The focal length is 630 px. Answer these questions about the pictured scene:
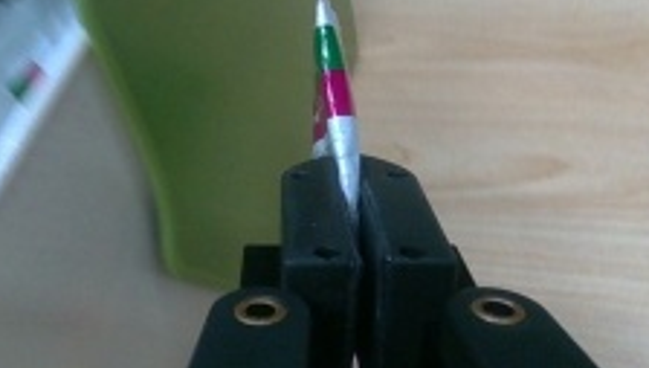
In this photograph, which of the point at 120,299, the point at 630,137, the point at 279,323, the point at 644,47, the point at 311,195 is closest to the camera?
the point at 279,323

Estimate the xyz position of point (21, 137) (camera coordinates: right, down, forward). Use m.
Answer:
(-0.043, -0.007, 0.087)

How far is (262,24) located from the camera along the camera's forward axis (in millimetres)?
158

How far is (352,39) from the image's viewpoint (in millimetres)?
254

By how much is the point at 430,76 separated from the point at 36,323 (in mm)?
185

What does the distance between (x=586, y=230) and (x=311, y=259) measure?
14.1cm

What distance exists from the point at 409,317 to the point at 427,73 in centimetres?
18.5

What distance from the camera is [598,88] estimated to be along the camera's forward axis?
0.23 meters

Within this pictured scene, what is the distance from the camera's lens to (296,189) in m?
0.10

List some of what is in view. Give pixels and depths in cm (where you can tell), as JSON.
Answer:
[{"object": "green lid", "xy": [227, 42], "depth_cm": 13.9}, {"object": "striped sachet", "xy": [328, 91]}]

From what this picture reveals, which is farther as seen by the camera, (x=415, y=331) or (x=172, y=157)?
(x=172, y=157)

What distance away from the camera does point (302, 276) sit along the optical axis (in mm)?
78

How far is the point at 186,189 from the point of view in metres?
0.13

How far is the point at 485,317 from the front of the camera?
0.239 feet

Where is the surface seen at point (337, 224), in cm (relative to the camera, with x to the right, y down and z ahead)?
(0.2, 0.6, 8.6)

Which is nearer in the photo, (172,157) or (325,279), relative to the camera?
(325,279)

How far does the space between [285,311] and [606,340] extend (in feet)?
0.42

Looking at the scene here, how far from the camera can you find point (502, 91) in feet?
0.78
